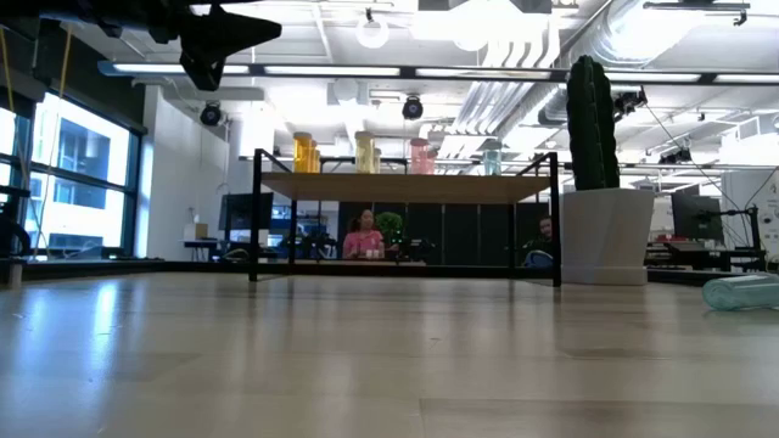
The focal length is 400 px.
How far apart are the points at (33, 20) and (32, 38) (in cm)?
1.5
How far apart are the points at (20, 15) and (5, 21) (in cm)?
1.4
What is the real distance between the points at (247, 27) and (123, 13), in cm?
9.4
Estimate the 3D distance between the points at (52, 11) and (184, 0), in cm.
12.3
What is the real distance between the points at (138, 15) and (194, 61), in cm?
6.4
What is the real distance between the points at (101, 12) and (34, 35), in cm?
7.3
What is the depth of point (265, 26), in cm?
35.6
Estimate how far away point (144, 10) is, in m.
0.31
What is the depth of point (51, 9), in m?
0.32
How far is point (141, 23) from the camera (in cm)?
32.7
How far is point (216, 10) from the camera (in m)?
0.36
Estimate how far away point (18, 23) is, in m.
0.32
